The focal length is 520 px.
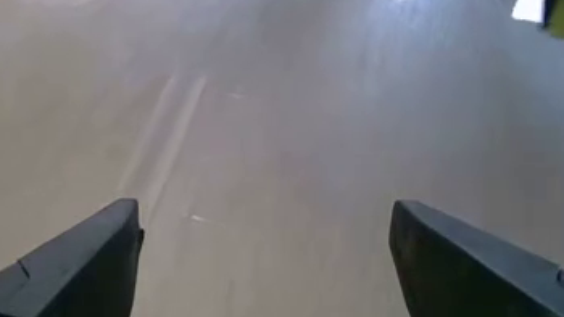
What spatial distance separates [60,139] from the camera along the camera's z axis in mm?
311

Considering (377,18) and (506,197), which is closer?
(506,197)

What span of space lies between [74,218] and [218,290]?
0.291 ft

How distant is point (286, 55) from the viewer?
0.402m

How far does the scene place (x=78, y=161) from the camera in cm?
30.1

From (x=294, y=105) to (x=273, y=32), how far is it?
0.275ft

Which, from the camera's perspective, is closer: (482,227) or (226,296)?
(226,296)

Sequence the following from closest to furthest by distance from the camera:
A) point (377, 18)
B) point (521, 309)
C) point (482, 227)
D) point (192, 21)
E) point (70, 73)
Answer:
point (521, 309) < point (482, 227) < point (70, 73) < point (192, 21) < point (377, 18)

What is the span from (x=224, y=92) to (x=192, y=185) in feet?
0.282

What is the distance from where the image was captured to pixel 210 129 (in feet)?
1.109

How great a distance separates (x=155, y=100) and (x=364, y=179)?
0.146 m

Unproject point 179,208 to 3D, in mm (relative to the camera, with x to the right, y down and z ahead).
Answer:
(-59, 28, 293)

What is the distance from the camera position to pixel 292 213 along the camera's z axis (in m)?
0.305

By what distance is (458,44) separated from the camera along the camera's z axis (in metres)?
0.446

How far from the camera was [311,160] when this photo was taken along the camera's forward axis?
1.097ft

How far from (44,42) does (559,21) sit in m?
0.374

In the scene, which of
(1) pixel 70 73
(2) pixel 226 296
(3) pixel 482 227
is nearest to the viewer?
(2) pixel 226 296

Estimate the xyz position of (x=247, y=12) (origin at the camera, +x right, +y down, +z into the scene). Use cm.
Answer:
(-3.0, -12.3, 43.3)

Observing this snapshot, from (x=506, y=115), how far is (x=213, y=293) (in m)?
0.253

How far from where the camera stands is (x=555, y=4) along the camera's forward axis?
39.2cm

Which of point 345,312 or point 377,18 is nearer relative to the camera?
point 345,312

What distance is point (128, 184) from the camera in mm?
297

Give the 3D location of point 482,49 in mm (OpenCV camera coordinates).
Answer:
(160, -89, 446)
